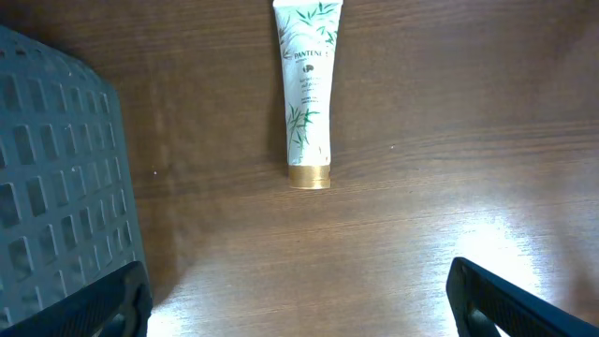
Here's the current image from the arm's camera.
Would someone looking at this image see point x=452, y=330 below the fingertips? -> Yes.
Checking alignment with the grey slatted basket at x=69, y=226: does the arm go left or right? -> Easy: left.
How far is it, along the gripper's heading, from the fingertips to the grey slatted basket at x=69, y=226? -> Roughly 127 millimetres.
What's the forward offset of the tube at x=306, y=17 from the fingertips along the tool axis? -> Roughly 300 millimetres ahead of the tips.
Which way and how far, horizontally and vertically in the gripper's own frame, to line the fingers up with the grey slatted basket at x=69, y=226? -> Shift 186 millimetres to the left and 76 millimetres down.
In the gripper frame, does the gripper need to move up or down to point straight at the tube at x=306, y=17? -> In the tool frame, the vertical direction toward the tube at x=306, y=17 is up.
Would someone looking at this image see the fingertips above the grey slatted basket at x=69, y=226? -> No.
